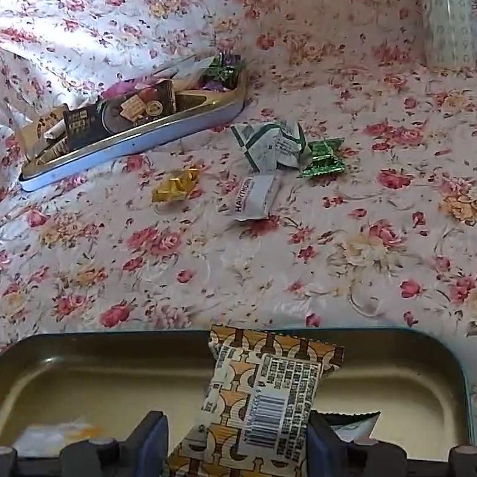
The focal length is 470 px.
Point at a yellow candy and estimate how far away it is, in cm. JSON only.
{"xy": [174, 185], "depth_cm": 39.9}
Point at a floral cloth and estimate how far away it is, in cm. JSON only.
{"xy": [411, 247], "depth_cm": 27.7}
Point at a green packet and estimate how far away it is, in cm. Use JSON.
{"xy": [319, 157], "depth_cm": 35.4}
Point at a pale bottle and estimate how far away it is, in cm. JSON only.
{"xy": [444, 4], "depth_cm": 40.7}
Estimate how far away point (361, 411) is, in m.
0.235
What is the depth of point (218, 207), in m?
0.373
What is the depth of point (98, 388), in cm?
29.4
